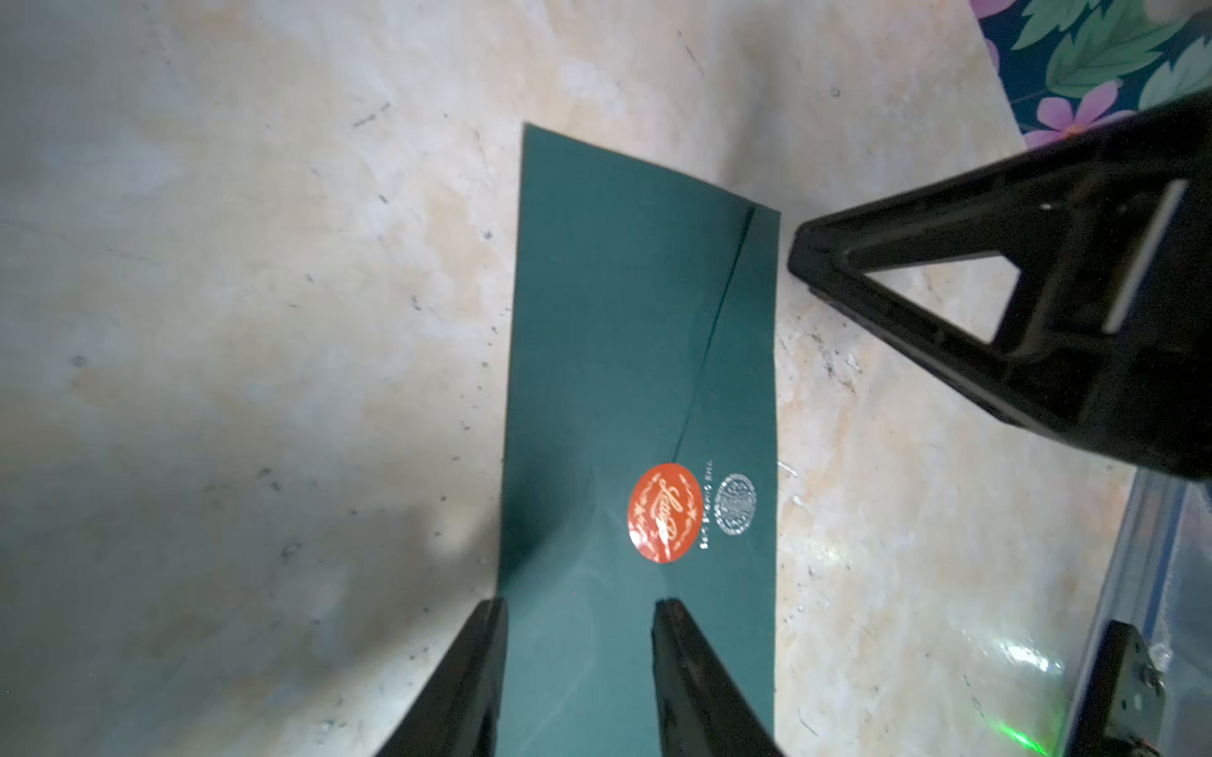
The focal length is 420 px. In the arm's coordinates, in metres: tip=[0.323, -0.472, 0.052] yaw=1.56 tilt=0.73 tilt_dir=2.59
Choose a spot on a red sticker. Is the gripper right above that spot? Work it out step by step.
Red sticker: at (666, 498)
Going straight down, the gripper lands at: (542, 578)
Error right in the image ≈ 0.044 m
Error up in the image ≈ 0.019 m
Image right, in the arm's axes = (cos(yaw), sin(yaw)) = (cos(1.56), sin(1.56)) = (0.011, 1.000)
Image up, in the arm's axes = (-sin(yaw), cos(yaw)) = (-1.000, 0.011)
Move = error right × image right + error up × image up = 0.044 × (0.011, 1.000) + 0.019 × (-1.000, 0.011) = (-0.019, 0.044) m
Goal = tip + move = (0.323, -0.472) + (-0.019, 0.044) = (0.304, -0.428) m
Distance to move = √((-0.019)² + 0.044²) = 0.048 m
Lined up (within 0.02 m)? 0.048 ≥ 0.02, so no
